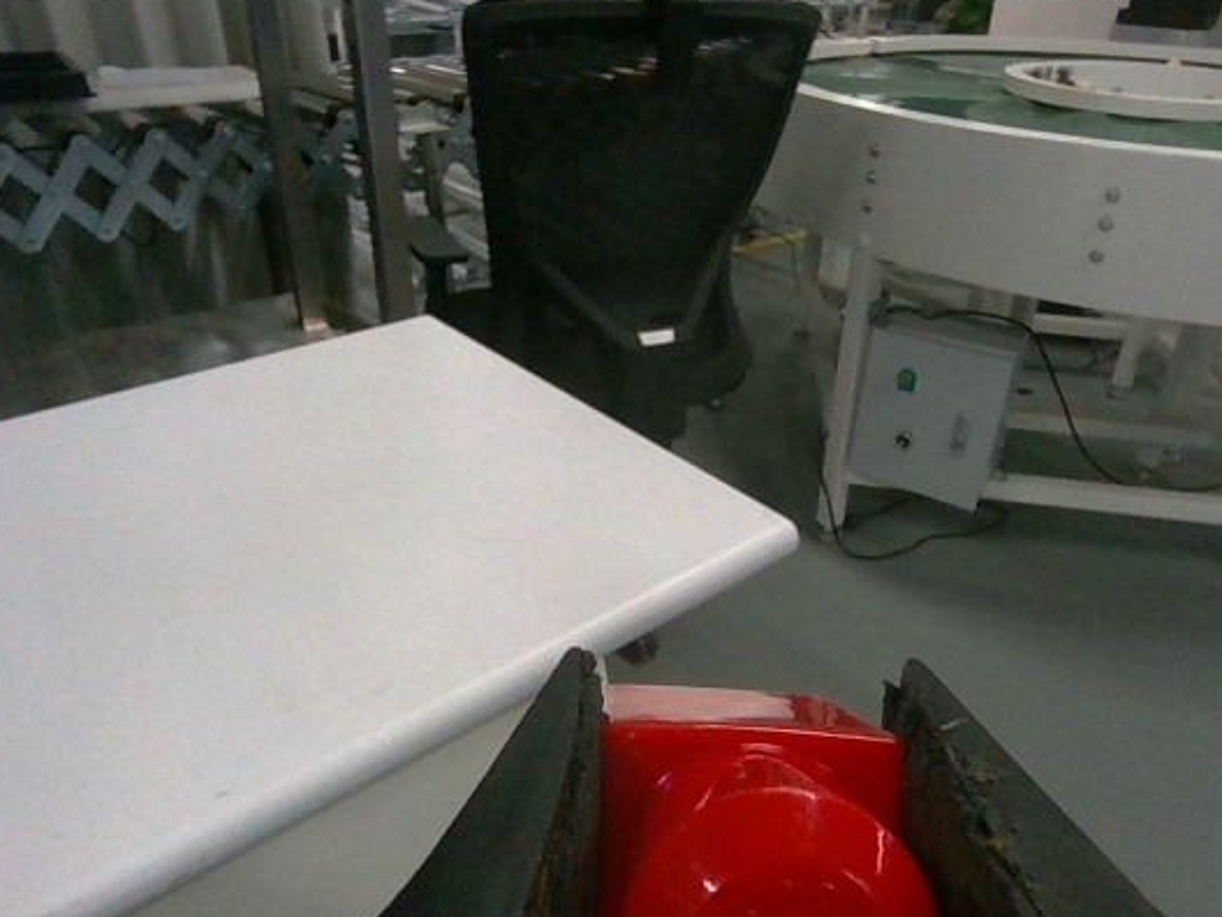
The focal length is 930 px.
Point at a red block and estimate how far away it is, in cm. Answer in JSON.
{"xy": [755, 871], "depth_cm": 7.1}
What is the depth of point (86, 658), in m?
0.491
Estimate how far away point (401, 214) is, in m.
1.210
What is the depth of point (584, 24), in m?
1.129
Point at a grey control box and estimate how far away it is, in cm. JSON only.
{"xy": [936, 406], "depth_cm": 169.8}
